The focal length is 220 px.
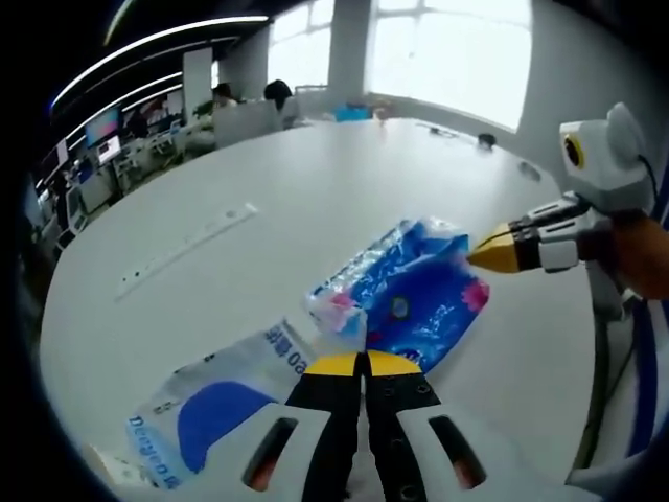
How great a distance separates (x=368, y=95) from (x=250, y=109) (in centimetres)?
156.7

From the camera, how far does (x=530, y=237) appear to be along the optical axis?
0.128 m

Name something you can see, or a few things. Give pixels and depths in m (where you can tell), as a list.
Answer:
- clear blue-printed bag (209, 403)
- blue tissue pack (413, 288): 0.159 m

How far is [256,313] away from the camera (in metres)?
0.208

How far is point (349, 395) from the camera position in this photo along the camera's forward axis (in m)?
0.072

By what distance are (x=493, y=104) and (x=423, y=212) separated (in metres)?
1.931

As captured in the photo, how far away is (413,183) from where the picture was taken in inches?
18.03

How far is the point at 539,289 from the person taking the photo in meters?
0.249

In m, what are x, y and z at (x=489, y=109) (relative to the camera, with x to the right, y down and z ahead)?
(1.187, -1.321, 1.376)

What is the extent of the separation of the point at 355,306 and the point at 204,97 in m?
5.730

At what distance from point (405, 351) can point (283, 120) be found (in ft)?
5.441

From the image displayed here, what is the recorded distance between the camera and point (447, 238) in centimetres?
18.2

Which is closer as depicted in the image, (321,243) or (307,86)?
(321,243)

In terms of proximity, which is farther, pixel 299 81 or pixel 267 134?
pixel 299 81

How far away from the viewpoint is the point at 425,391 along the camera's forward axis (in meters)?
0.070

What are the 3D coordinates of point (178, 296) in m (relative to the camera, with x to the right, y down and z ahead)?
(-0.222, 0.048, 0.207)

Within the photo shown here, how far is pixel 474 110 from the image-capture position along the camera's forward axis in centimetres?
148.1

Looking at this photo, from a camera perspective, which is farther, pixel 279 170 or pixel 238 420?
pixel 279 170
